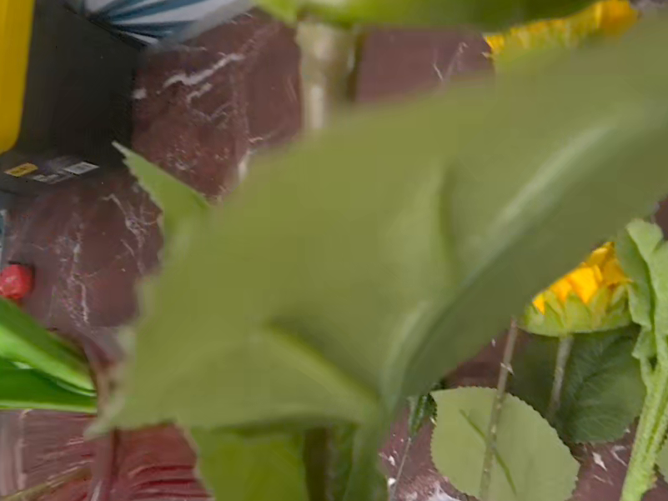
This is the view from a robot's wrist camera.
Prompt: what is distance of point x=97, y=368 to the camera
1) 0.16 m
2) 0.25 m
3) 0.10 m
Response: 2

Prompt: Tell me how far into the scene point x=117, y=185 sits, measured from the camera.
1) 0.98 m
2) 0.41 m
3) 0.27 m
4) 0.63 m
Response: 4

Prompt: Estimate depth: point x=41, y=273.
1) 2.70 m
2) 1.37 m
3) 0.70 m
Response: 3

